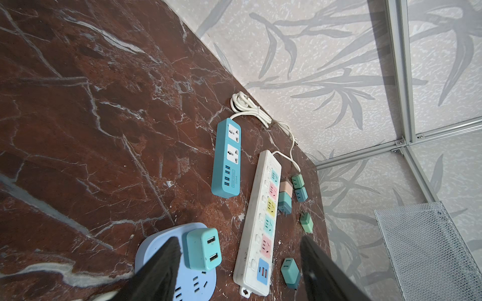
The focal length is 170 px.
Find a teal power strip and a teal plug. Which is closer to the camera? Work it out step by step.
Teal power strip: at (226, 177), depth ≈ 32.6 cm
Teal plug: at (201, 238), depth ≈ 20.0 cm
Comparison: 20.0 < 32.6
Closer to the camera: teal plug
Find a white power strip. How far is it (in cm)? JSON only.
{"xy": [253, 268], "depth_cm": 31.0}
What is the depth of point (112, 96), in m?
0.241
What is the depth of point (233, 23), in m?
0.444
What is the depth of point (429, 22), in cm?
40.9
